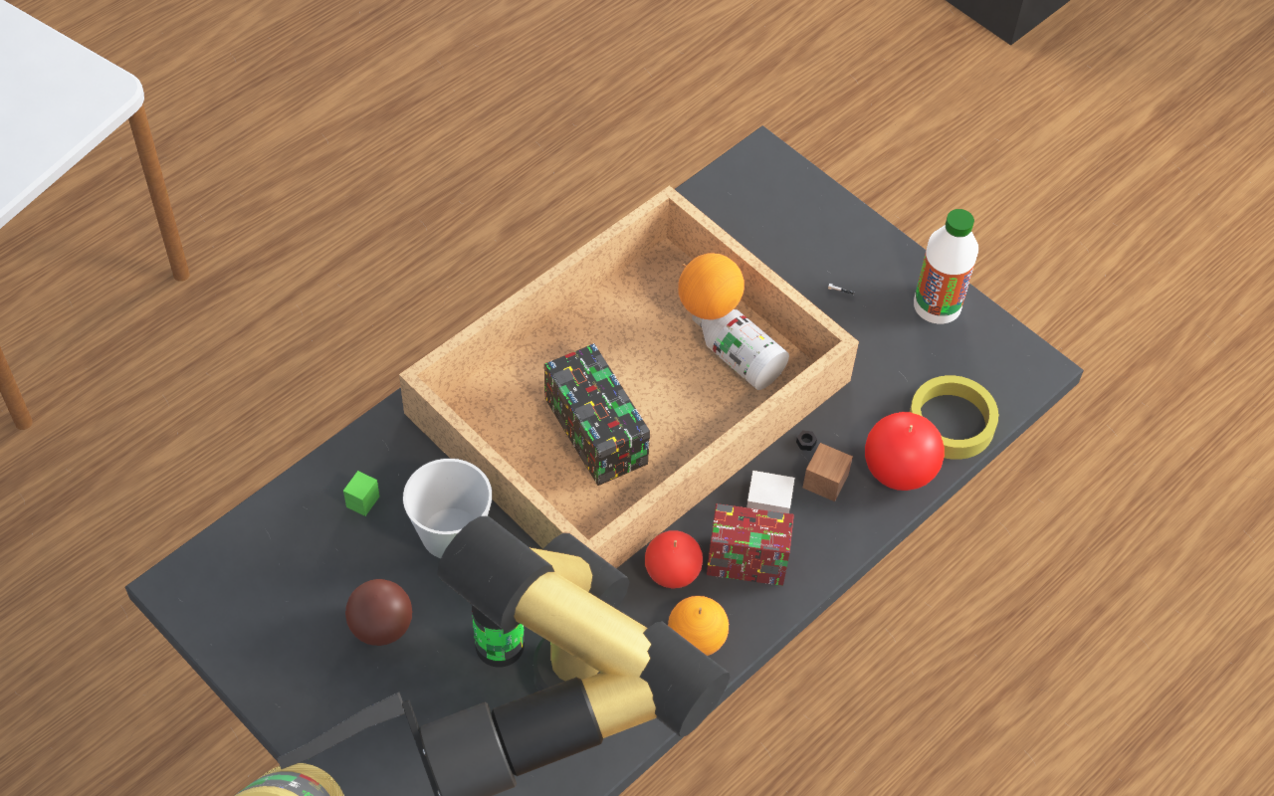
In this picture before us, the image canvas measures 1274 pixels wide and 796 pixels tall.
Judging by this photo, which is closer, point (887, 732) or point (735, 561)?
point (735, 561)

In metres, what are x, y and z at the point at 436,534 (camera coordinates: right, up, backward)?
(-0.203, -0.138, -1.872)

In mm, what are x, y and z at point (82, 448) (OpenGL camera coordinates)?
(-905, -82, -3017)

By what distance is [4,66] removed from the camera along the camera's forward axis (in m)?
2.864

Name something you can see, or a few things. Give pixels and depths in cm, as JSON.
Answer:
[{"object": "bottle", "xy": [744, 348], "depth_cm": 203.9}, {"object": "box", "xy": [596, 414], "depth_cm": 196.2}]

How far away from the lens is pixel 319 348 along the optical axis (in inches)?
123.76

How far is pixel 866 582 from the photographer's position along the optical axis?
2.920 m

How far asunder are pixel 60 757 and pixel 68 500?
44.3 centimetres

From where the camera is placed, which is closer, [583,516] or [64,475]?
[583,516]

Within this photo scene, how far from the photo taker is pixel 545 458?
2010 millimetres

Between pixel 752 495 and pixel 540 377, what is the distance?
281mm

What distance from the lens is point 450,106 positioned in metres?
3.465

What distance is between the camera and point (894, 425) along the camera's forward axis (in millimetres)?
1960

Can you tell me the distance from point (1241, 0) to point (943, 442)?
6.899 feet

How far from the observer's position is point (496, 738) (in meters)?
1.481

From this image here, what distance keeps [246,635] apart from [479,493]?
27.7 centimetres

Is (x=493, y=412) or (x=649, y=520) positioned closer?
(x=649, y=520)

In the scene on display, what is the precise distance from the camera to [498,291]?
3224 mm
